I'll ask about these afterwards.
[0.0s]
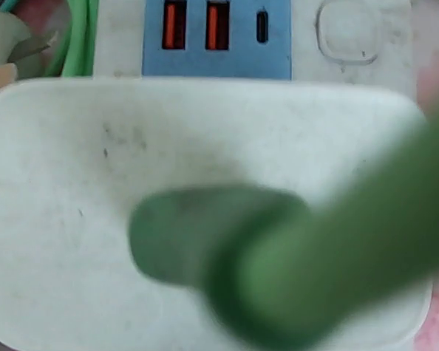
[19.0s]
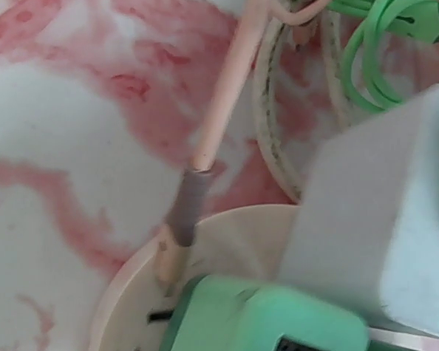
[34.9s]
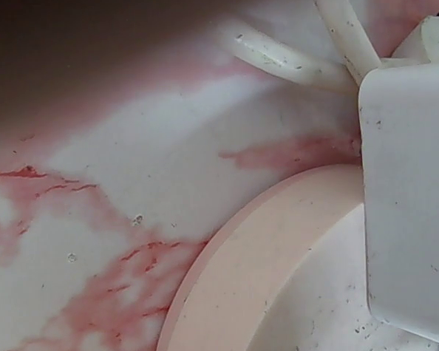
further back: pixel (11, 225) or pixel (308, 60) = Pixel (308, 60).
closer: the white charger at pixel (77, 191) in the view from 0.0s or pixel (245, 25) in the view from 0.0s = The white charger at pixel (77, 191) in the view from 0.0s.
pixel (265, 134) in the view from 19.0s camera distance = 16.7 cm.
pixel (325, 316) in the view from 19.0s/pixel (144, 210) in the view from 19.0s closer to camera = Pixel (325, 316) in the view from 19.0s.
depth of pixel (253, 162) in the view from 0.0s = 5.3 cm.
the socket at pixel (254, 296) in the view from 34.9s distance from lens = 8.6 cm.
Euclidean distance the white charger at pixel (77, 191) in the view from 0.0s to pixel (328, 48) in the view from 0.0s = 8.0 cm.
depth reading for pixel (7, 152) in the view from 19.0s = 14.1 cm.
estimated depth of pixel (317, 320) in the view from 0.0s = 5.2 cm.
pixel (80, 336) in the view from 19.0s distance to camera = 14.0 cm.
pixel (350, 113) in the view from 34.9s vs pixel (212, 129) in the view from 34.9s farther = Pixel (350, 113) in the view from 34.9s.
